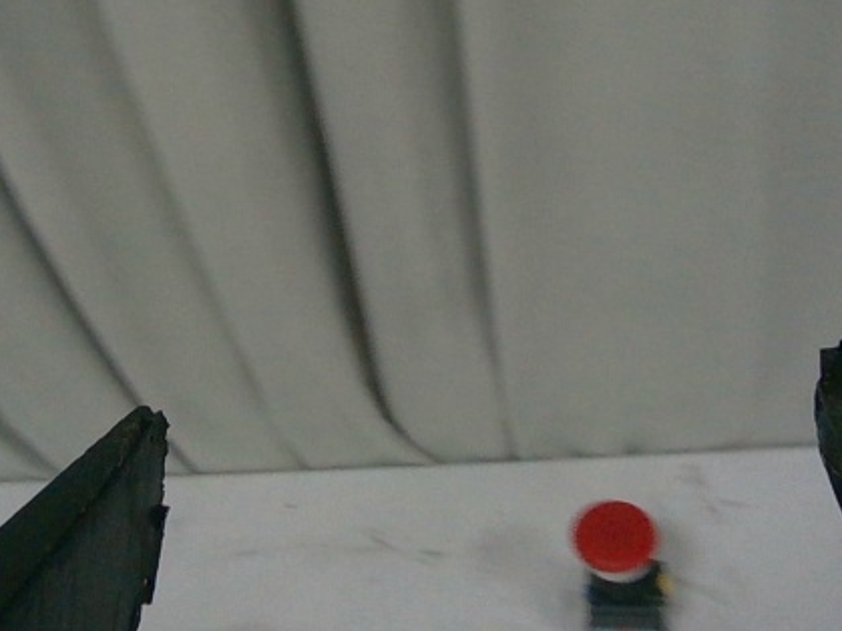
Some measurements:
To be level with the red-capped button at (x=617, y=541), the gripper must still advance 16.1 cm.
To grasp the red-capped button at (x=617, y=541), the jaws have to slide right.
